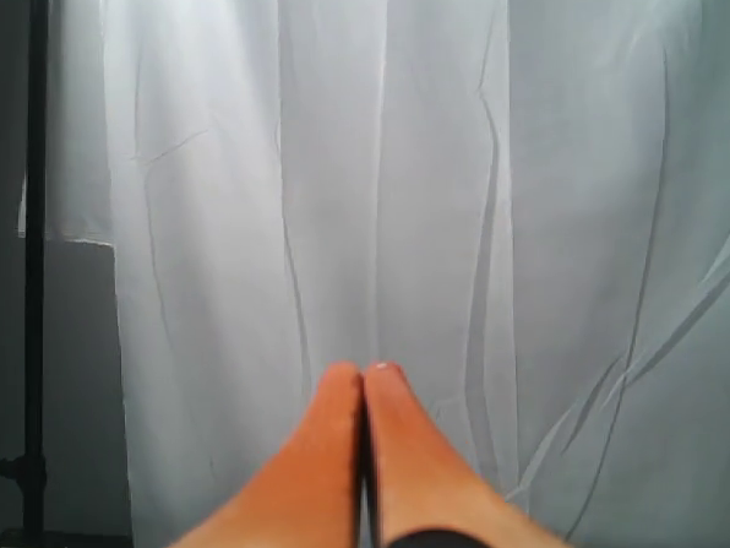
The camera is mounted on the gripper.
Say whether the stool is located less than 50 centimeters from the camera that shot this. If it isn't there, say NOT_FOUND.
NOT_FOUND
Say how far the spot at [274, 332] is from the spot at [420, 10]. Measure in cm. Number only.
36.5
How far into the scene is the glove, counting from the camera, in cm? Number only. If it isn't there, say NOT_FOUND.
NOT_FOUND
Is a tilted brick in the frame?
no
How far are the spot at [331, 58] and the spot at [426, 356] from each other, in cm? Number only.
32.8
How far does the spot at [382, 412] sit from the black stand located at [37, 289], in cm? Number only. If it isn't there, say NOT_FOUND.
68.5
